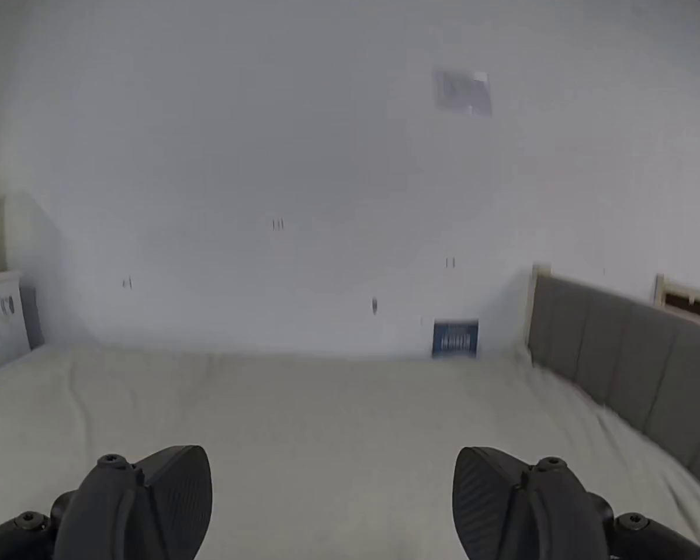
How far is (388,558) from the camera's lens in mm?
350

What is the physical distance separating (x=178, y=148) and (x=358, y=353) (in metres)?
1.032

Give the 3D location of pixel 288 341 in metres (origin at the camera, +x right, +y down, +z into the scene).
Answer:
(-0.225, 0.222, 1.184)

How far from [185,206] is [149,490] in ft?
4.038

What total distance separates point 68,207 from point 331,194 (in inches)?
45.82

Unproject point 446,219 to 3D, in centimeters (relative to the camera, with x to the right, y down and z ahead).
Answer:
(34.4, -21.9, 115.2)

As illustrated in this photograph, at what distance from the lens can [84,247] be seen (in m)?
1.113

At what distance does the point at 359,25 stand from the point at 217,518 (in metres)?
1.511

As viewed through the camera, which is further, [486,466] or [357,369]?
[357,369]

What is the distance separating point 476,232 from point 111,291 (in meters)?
1.460

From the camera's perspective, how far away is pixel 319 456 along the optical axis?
0.585 m

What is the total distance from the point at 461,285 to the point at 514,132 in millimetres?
636

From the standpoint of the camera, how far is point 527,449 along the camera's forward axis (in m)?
0.562

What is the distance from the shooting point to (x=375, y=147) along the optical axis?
3.647ft

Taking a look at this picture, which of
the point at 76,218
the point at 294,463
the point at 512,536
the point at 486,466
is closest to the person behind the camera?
the point at 512,536

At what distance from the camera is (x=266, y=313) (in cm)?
116.9

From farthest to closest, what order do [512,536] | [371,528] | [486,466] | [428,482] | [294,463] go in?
1. [294,463]
2. [428,482]
3. [371,528]
4. [486,466]
5. [512,536]

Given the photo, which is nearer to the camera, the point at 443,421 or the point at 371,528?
the point at 371,528

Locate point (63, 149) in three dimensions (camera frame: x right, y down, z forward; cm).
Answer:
(-127.1, -62.6, 105.0)

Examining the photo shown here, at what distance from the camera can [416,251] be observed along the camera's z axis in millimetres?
1163

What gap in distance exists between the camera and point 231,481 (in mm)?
489

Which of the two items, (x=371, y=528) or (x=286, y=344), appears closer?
(x=371, y=528)

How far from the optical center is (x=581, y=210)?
3.807ft
